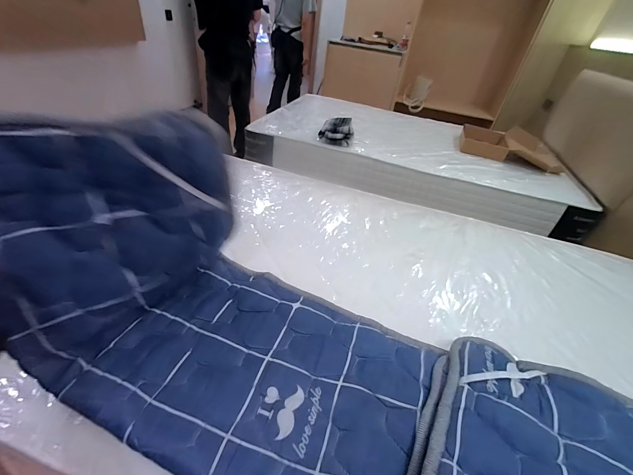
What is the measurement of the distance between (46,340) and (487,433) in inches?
30.13

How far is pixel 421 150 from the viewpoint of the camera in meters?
1.983

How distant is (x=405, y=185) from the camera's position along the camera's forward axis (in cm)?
173.8

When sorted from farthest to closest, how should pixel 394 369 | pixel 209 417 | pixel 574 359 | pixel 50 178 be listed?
1. pixel 574 359
2. pixel 394 369
3. pixel 209 417
4. pixel 50 178

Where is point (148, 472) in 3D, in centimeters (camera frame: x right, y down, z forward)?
(-27.0, 37.6, 47.2)

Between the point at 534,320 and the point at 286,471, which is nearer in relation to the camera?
the point at 286,471

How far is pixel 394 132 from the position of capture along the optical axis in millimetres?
2266

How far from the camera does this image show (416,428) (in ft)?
1.732

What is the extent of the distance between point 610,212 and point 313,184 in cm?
171.2

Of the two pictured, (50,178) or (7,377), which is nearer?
(50,178)

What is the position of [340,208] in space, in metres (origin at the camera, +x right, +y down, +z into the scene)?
(0.098, -0.117, 1.203)

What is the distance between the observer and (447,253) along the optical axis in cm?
101.8

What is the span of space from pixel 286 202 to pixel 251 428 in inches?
32.69

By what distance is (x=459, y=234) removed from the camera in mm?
1125

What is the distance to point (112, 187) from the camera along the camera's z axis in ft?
1.572

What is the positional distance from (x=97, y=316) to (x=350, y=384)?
0.488 meters

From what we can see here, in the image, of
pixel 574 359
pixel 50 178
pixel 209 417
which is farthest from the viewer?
pixel 574 359

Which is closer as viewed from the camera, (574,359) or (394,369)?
(394,369)

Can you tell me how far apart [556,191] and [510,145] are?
18.32 inches

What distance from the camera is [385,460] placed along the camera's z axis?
0.491 meters

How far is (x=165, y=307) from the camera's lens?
676mm

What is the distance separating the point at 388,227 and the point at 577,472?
0.785 m

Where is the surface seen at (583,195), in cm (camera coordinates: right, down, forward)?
(157.0, -24.5, 173.5)
